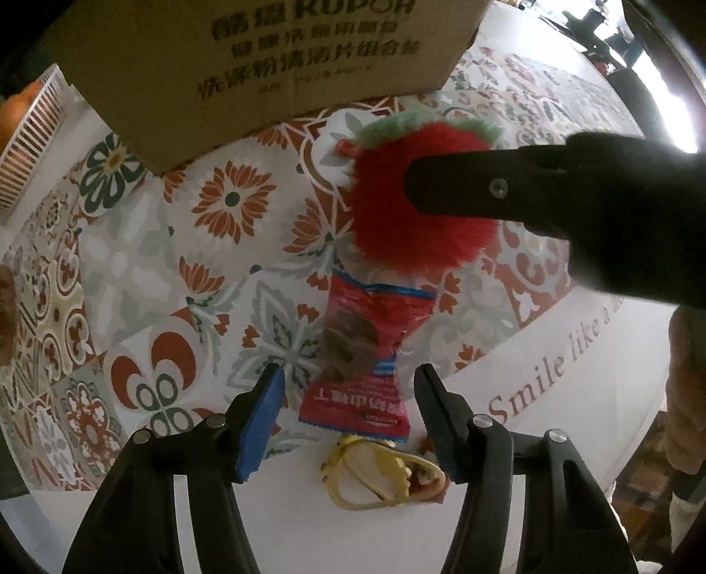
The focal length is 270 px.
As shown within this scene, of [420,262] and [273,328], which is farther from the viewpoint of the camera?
[273,328]

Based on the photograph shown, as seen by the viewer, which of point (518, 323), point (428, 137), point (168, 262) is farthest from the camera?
point (518, 323)

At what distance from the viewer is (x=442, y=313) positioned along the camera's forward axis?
15.2 cm

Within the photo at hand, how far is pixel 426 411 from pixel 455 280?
88 millimetres

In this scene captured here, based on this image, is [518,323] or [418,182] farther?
[518,323]

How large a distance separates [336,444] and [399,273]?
0.099m

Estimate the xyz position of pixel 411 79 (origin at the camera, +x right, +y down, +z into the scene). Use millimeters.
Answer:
(45, -161, 146)

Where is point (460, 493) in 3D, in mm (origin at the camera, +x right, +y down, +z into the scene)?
(77, 135, 142)

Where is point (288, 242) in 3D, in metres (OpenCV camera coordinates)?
(-0.034, -0.032, 0.146)

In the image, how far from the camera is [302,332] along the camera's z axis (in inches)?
5.62

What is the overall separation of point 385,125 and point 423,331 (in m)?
0.109

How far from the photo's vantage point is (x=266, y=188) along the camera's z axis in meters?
0.148

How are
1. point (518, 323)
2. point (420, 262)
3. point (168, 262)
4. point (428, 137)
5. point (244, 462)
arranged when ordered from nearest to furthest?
point (244, 462) → point (428, 137) → point (420, 262) → point (168, 262) → point (518, 323)

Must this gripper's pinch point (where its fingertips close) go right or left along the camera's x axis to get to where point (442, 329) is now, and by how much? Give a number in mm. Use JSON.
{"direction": "right", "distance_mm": 55}

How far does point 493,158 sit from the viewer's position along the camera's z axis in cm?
5.2

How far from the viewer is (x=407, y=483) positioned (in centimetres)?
12.4

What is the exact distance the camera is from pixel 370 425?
0.401ft

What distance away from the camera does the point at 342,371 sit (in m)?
0.125

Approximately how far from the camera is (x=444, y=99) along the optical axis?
0.563 ft

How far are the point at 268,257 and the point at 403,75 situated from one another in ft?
0.516

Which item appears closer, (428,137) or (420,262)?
(428,137)

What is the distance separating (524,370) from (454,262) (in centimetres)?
10.9

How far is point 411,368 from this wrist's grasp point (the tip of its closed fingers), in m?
0.039

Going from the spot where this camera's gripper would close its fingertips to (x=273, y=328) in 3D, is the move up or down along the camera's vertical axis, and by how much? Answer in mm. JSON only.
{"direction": "up", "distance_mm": 20}

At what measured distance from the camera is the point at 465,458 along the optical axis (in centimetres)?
6.3

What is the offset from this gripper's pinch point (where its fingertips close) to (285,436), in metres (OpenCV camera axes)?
(-0.036, 0.042, 0.006)

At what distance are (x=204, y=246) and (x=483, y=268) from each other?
173mm
